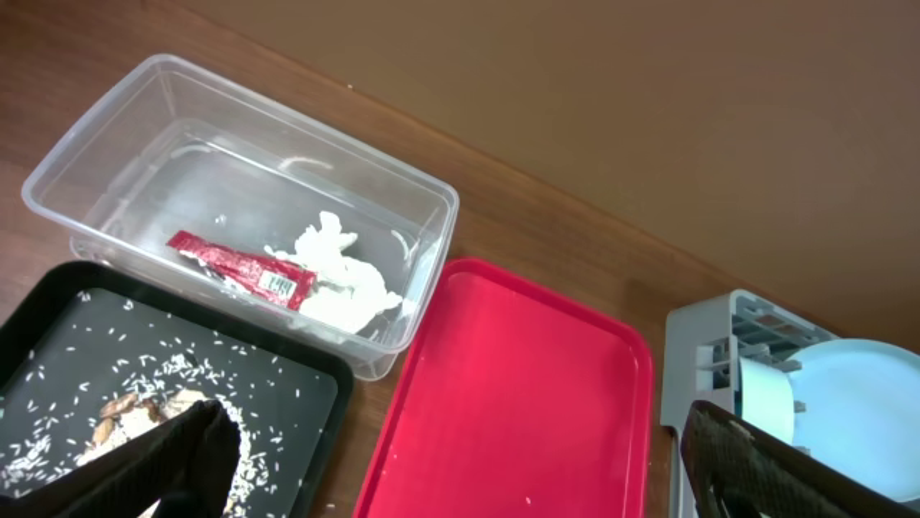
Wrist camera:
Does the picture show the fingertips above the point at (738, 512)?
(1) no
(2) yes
2
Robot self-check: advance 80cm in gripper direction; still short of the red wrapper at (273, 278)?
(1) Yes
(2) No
2
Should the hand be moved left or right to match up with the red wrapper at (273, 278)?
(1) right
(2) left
2
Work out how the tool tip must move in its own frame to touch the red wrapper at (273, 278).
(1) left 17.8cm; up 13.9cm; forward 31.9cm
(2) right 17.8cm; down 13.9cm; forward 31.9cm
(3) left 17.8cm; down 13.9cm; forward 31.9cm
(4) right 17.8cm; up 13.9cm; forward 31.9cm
3
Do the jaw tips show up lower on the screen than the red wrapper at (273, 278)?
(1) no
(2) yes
2
